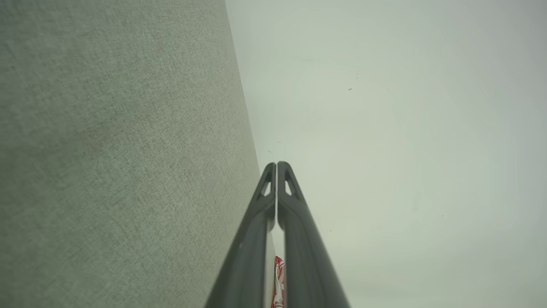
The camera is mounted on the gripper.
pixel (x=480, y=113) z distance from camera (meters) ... 0.38
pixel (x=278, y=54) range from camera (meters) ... 0.43
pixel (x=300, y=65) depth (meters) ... 0.43
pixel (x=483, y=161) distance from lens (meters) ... 0.42
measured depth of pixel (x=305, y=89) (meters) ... 0.45
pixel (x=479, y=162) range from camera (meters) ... 0.42
